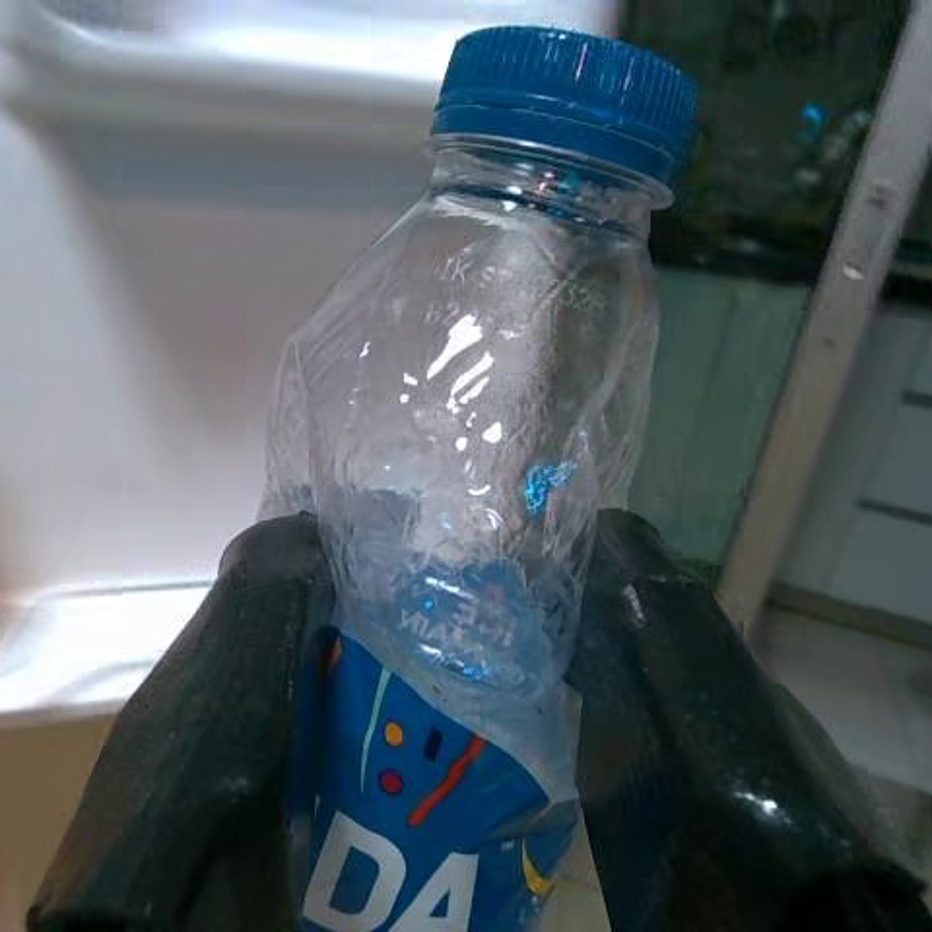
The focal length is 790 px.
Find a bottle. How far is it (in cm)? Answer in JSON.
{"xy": [459, 416], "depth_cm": 7.9}
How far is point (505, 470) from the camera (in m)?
0.078
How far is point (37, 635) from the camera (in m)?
0.267
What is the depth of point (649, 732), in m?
0.064
